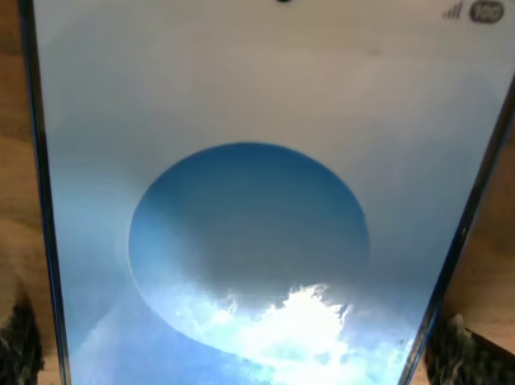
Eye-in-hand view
up or down, tool frame, gripper line to the phone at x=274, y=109, how far
(A) up by 6 centimeters
(B) down by 6 centimeters
A
